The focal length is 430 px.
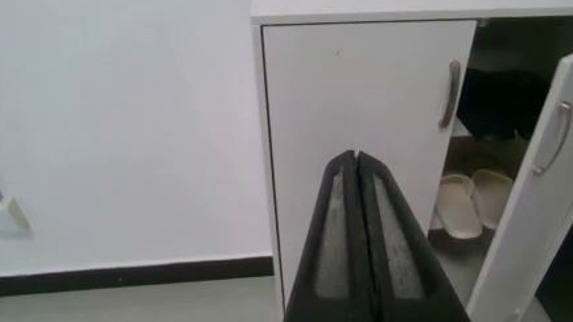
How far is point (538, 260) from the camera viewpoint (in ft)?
2.25

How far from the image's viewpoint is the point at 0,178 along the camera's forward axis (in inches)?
33.48

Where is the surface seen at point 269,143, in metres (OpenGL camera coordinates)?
(-0.019, 0.020, -0.510)

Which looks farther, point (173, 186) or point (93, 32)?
point (173, 186)

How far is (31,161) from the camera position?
2.729ft

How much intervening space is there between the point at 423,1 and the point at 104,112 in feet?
1.87

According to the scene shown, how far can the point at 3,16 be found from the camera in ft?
2.23

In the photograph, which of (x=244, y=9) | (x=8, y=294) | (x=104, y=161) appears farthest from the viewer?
(x=8, y=294)

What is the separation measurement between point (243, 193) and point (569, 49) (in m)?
0.63

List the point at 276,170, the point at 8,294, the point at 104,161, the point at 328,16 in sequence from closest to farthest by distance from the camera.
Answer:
1. the point at 328,16
2. the point at 276,170
3. the point at 104,161
4. the point at 8,294

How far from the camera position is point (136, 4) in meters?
0.68

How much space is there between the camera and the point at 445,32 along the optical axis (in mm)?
454

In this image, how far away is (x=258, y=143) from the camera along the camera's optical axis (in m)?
0.83

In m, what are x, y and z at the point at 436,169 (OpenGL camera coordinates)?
(0.201, -0.012, -0.565)

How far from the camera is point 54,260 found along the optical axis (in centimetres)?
98.8

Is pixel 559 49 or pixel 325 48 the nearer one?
pixel 325 48

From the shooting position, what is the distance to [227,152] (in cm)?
84.3

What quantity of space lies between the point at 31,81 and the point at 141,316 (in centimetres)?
54.8

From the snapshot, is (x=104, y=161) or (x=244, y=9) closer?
(x=244, y=9)

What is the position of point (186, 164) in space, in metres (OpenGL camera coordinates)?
(-0.192, -0.008, -0.855)

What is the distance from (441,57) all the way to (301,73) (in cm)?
15.6

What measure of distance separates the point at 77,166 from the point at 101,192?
2.73 inches

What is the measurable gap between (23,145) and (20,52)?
0.18 meters
